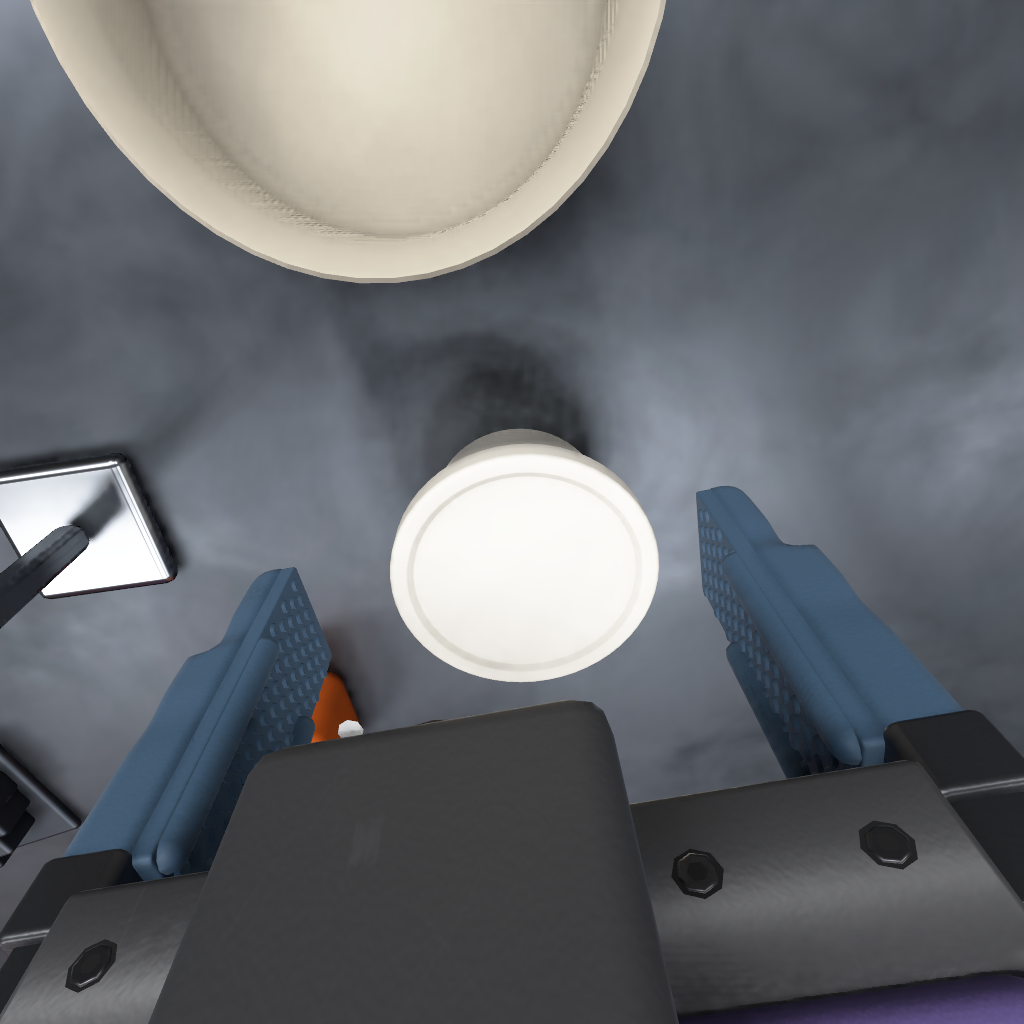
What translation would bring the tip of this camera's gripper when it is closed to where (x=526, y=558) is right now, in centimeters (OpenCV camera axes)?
(0.6, -0.2, 3.3)

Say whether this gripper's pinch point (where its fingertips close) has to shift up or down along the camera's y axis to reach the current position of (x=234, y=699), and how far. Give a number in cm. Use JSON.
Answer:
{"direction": "down", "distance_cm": 1.7}

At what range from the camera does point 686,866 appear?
0.06m

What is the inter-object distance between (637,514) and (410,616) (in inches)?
2.94

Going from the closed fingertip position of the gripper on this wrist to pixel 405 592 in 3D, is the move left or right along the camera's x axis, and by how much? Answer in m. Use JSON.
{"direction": "left", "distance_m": 0.030}

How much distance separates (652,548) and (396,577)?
76 mm

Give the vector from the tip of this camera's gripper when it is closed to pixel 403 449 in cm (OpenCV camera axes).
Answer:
(-3.6, -3.8, 6.7)

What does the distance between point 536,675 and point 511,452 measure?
77 millimetres

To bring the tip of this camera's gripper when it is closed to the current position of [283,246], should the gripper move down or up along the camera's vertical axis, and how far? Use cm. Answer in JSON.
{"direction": "up", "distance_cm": 7.9}

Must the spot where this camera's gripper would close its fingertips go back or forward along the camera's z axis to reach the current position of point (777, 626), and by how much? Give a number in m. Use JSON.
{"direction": "back", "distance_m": 0.053}

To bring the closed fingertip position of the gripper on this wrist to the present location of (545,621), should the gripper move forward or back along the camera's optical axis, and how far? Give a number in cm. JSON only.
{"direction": "forward", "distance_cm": 4.4}

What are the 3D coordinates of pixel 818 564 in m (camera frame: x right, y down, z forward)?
(0.054, 0.009, 0.114)

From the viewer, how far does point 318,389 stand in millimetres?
214

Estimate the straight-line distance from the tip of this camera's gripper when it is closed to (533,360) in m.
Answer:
0.09

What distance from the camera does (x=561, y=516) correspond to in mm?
185

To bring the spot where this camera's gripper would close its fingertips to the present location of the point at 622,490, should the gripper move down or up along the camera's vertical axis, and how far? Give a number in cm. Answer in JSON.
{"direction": "up", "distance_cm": 2.2}

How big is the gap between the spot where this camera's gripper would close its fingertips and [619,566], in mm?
49

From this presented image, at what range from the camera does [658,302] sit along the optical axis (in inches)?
8.07

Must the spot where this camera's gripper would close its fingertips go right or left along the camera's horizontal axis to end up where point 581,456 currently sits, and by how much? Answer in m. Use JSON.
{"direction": "right", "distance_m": 0.022}

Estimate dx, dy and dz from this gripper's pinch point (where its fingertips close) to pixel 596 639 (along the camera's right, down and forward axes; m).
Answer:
(0.029, 0.025, 0.048)
